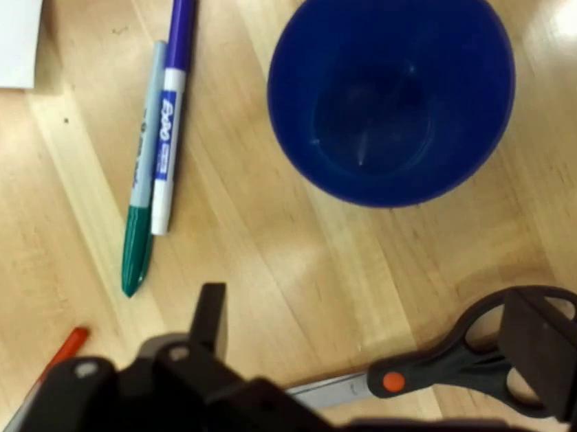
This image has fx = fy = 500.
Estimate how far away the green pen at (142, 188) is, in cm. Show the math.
Physical span ≈ 13.9 cm
Endpoints: (132, 294), (158, 41)
Span in the image = √((158 - 132)² + (294 - 41)²) = 254 px
Depth = focal length · physical span / span in the image = 500 · 13.9 / 254 = 27.4 cm
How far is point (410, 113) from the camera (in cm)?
25.8
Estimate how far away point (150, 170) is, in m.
0.275
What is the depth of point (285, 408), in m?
0.089
